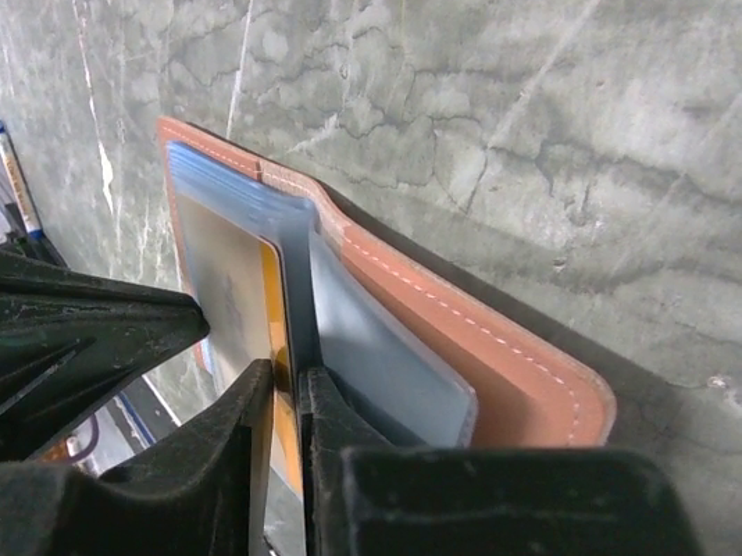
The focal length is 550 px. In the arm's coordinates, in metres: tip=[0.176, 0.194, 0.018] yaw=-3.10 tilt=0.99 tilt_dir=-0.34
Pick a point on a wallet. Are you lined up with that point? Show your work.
Wallet: pixel (539, 398)
Going straight down, the gripper lands at: (322, 353)
Offset right in the picture ≈ 0.064 m
Offset up in the picture ≈ 0.033 m (measured in the arm's xy plane; from this camera angle, the point appears below the landing spot)
Picture right, in the arm's axes = (cos(yaw), sin(yaw)) = (cos(-3.10), sin(-3.10)) = (-0.999, -0.042)
Picture up, in the arm's axes = (-sin(yaw), cos(yaw)) = (0.042, -0.999)
Move = offset right × picture right + offset up × picture up = 0.064 × (-0.999, -0.042) + 0.033 × (0.042, -0.999) = (-0.063, -0.036) m
Target = tip + move = (0.176, 0.194) + (-0.063, -0.036) = (0.113, 0.158) m
Distance to move = √((-0.063)² + (-0.036)²) = 0.073 m
Lined up (within 0.02 m)? 0.073 ≥ 0.02, so no
